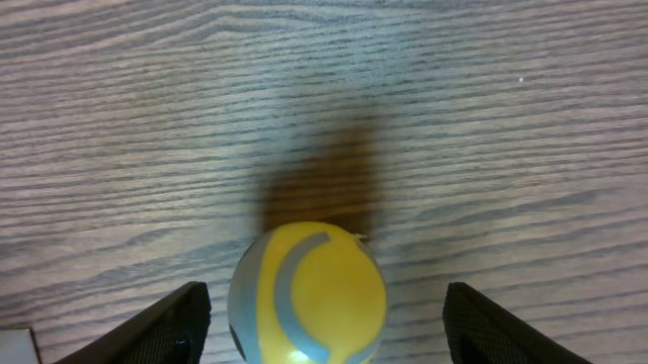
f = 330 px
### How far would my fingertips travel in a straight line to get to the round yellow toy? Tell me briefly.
roughly 0.4 cm

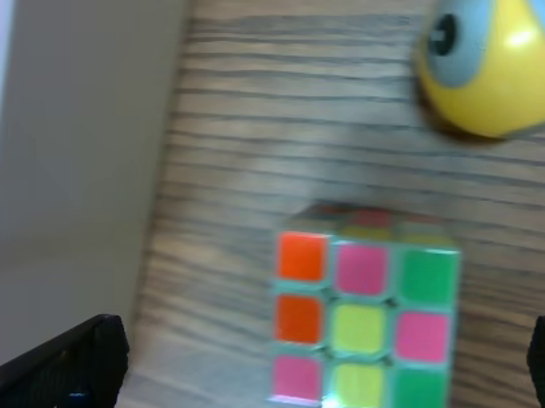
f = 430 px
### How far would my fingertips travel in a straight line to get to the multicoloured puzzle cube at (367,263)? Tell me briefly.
roughly 3.8 cm

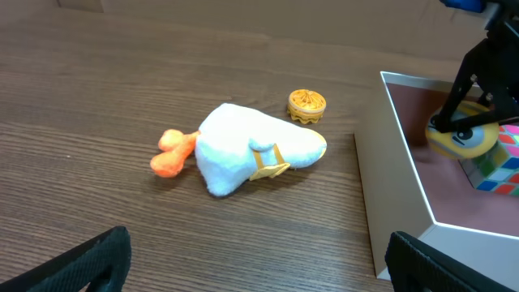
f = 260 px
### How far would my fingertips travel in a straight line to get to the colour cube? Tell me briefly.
roughly 31.3 cm

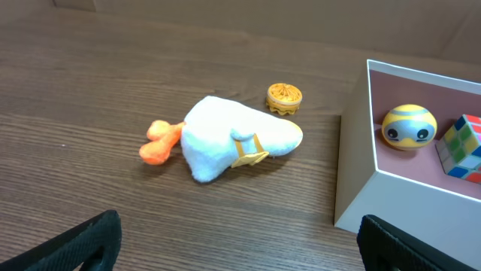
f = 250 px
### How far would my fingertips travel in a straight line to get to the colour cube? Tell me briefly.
roughly 32.9 cm

